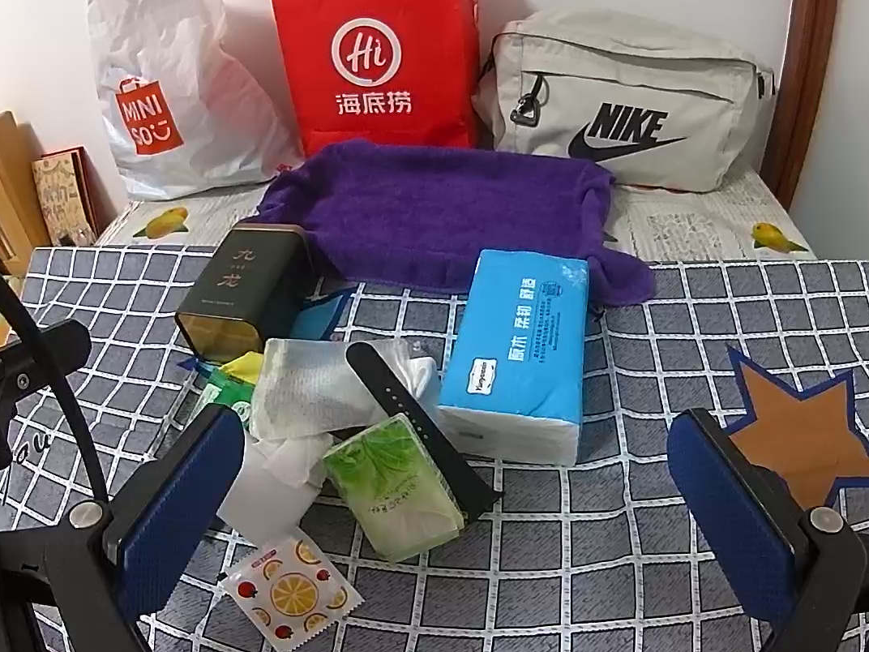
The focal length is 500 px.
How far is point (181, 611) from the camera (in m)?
0.22
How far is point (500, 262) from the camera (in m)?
0.39
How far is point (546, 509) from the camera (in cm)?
28.5
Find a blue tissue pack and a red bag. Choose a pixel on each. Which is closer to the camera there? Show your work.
Blue tissue pack: pixel (511, 382), depth ≈ 29.9 cm
Red bag: pixel (375, 31), depth ≈ 52.0 cm
Depths: 29.9 < 52.0
Closer to the camera: blue tissue pack
